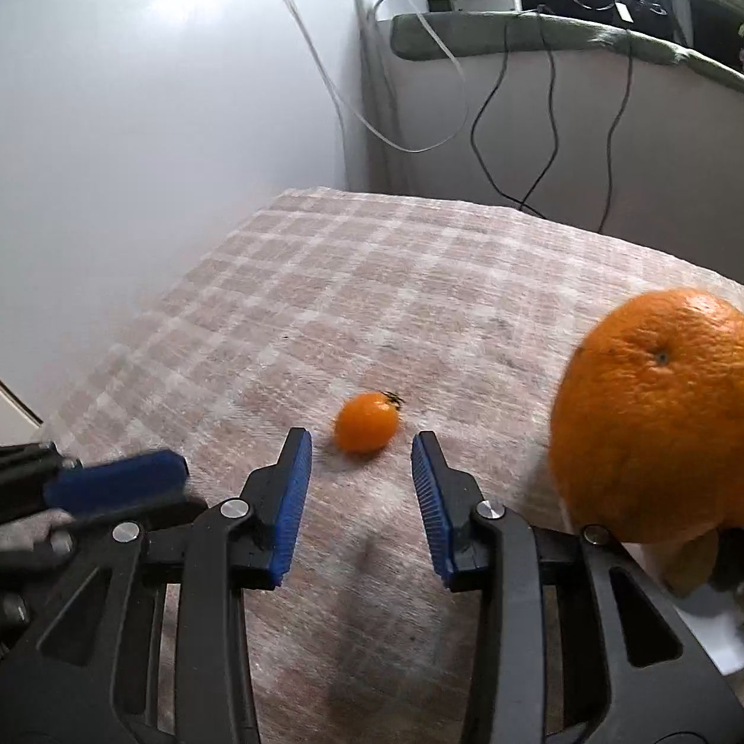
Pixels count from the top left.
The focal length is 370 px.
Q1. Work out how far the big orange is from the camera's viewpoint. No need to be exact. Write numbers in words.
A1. Five centimetres

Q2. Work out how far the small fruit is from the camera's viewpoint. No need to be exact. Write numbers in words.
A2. Fifteen centimetres

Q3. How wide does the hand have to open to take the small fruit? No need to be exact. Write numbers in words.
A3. Three centimetres

